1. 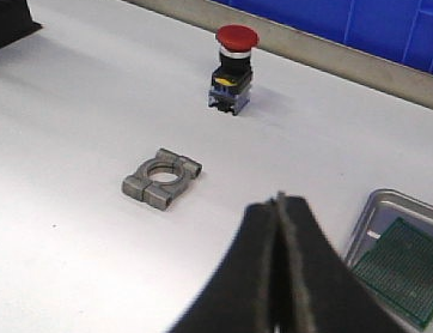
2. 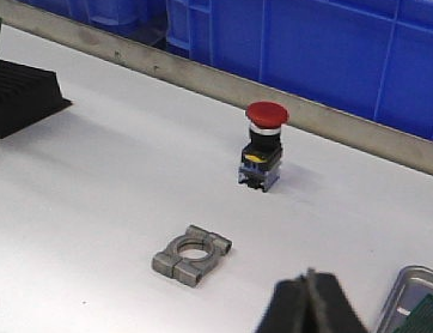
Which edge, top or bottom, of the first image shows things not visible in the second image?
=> bottom
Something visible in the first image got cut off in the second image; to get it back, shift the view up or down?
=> down
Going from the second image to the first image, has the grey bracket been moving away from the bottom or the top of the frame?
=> the bottom
